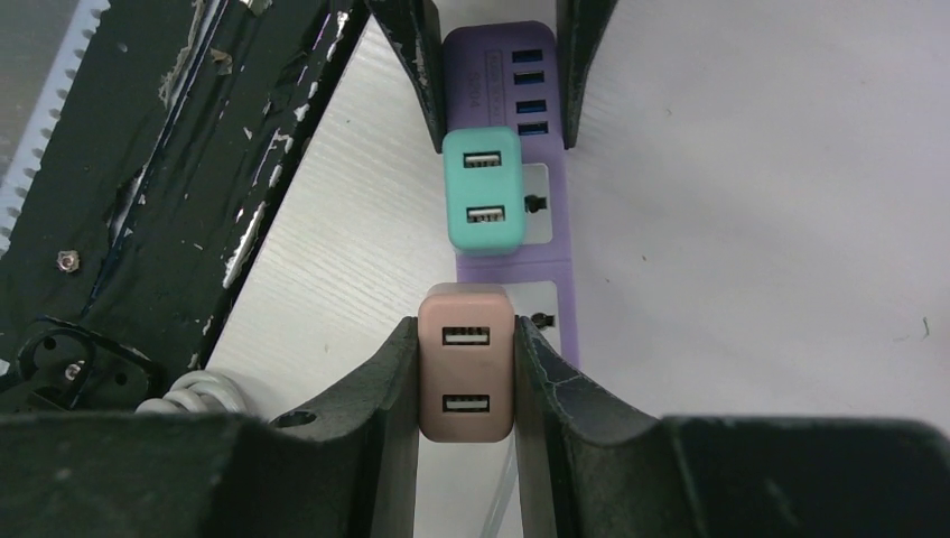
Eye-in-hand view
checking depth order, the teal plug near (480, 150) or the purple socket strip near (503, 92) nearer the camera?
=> teal plug
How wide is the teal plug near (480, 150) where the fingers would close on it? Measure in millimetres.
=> 25
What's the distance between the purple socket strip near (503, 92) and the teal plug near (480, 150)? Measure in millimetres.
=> 59
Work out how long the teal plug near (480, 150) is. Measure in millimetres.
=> 41
